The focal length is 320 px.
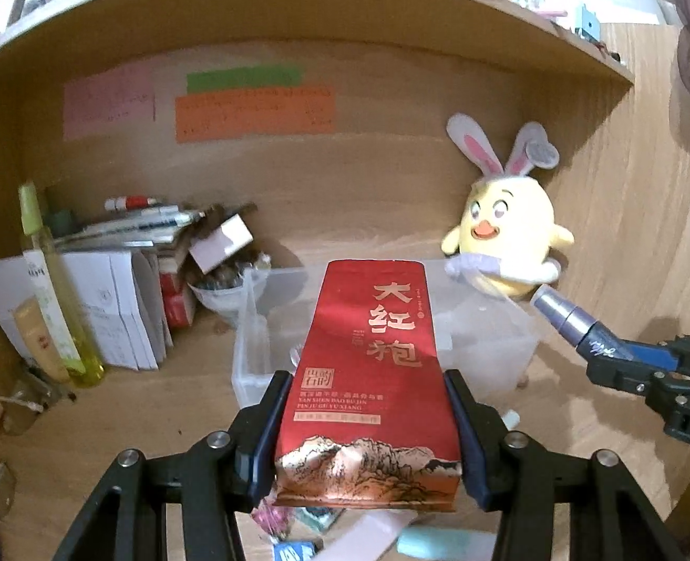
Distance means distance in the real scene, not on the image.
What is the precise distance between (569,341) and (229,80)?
440 millimetres

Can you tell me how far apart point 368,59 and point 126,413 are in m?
0.50

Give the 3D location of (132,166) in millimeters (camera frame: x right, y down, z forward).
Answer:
(-281, -151, 339)

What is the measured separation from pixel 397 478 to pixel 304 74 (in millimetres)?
426

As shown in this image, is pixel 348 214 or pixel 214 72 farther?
pixel 348 214

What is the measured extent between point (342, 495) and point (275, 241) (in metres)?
0.40

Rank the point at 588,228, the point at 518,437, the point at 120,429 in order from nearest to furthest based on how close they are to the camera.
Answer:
the point at 518,437, the point at 120,429, the point at 588,228

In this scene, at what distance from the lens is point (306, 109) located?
375mm

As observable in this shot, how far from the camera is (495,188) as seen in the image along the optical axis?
0.40 m

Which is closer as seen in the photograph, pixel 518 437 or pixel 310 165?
pixel 518 437

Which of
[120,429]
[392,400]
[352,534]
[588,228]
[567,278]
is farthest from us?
[567,278]

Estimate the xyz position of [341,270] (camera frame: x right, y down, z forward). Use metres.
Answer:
(-0.002, -0.005, 0.175)

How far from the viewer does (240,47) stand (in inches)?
12.30

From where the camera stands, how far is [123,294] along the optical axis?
25.2cm

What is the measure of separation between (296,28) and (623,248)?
48.5 cm

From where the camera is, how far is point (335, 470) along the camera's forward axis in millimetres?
76

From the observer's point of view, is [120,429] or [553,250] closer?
[120,429]

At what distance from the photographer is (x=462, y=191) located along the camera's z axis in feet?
1.60

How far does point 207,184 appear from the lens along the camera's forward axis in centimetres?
38.4

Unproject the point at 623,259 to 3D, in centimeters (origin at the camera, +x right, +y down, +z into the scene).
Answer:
(35.8, -3.2, 30.2)

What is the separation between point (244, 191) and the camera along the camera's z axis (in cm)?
40.3

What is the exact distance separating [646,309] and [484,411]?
382mm

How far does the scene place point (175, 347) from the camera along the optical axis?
0.33m
